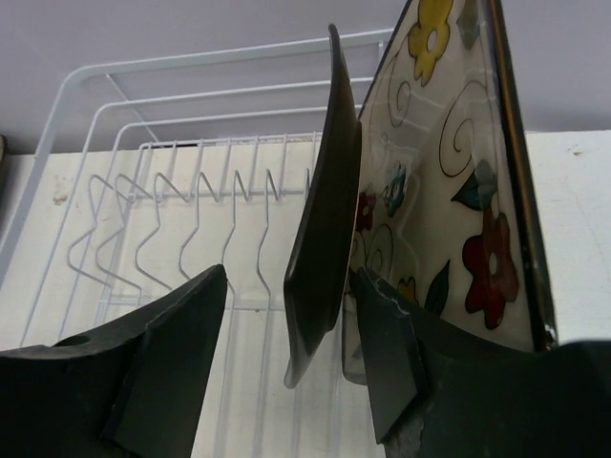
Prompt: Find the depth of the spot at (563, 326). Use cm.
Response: 27.6cm

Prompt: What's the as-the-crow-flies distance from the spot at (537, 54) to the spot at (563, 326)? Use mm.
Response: 202mm

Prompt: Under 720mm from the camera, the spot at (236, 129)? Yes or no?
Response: yes

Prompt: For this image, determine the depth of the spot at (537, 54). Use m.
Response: 0.270m

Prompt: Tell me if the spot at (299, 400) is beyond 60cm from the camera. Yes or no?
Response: no

